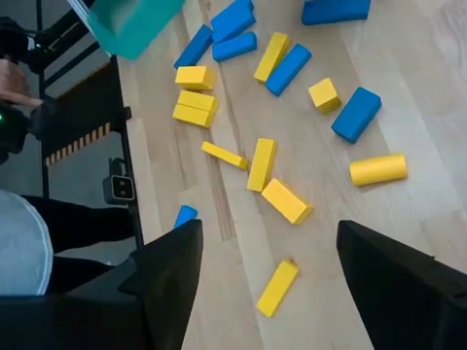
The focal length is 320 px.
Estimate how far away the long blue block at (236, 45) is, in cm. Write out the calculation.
Actual size: about 7.7 cm
Edge pixels: (213, 54), (256, 39)
Size in the image = sqrt((256 - 213)^2 + (54 - 39)^2) = 46 px
Distance = focal length * actual size / size in the image = 320 * 7.7 / 46 = 53.6 cm
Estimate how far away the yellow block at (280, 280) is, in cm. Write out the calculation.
Actual size: about 8.0 cm
Edge pixels: (262, 312), (292, 262)
Size in the image = sqrt((292 - 262)^2 + (312 - 262)^2) = 58 px
Distance = focal length * actual size / size in the image = 320 * 8.0 / 58 = 44.1 cm
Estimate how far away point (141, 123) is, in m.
0.60
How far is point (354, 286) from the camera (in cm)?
9.2
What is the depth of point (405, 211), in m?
0.36
